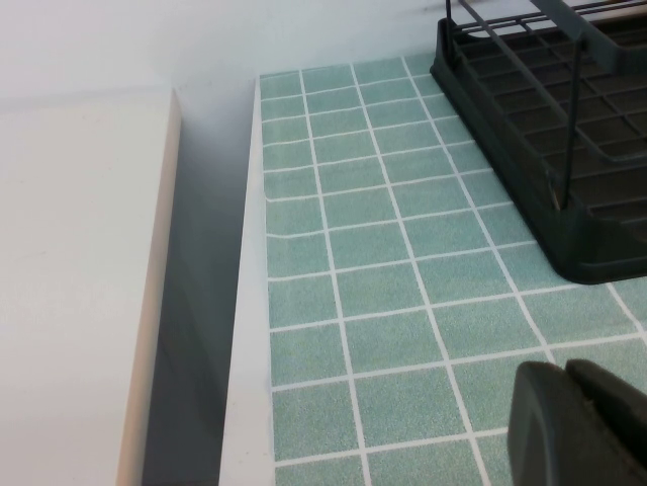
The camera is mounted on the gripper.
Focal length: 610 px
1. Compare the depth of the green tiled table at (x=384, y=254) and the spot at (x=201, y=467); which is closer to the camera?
I'd say the green tiled table at (x=384, y=254).
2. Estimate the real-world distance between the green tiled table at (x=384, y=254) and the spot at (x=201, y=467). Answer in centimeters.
Straight line: 76.6 centimeters.
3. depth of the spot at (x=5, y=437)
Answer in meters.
Maybe 0.315 meters.
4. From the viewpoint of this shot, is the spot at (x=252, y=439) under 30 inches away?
yes
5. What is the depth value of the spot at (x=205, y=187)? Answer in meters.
Estimated at 0.684 meters.
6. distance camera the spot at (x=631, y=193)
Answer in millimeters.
Estimated at 392 millimeters.
